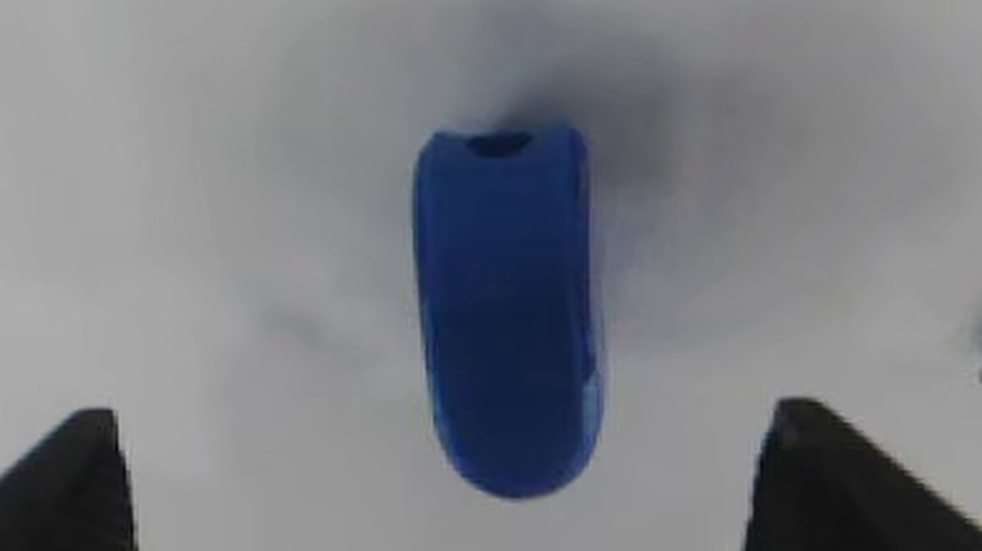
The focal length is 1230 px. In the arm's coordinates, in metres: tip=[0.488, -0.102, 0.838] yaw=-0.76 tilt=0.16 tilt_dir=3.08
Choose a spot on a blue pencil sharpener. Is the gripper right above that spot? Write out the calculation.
Blue pencil sharpener: pixel (504, 308)
Going straight down, the gripper lands at: (449, 345)
Gap right in the image ≈ 0.006 m
Gap up in the image ≈ 0.004 m
Image right, in the arm's axes = (cos(yaw), sin(yaw)) = (cos(-0.76), sin(-0.76)) = (0.725, -0.689)
Image up, in the arm's axes = (-sin(yaw), cos(yaw)) = (0.689, 0.725)
Move = gap right × image right + gap up × image up = 0.006 × (0.725, -0.689) + 0.004 × (0.689, 0.725) = (0.007, -0.001) m
New position = tip + move = (0.488, -0.102) + (0.007, -0.001) = (0.495, -0.103) m
Distance to move = √(0.007² + (-0.001)²) = 0.007 m
Lined up (within 0.02 m)? 0.007 < 0.02, so yes
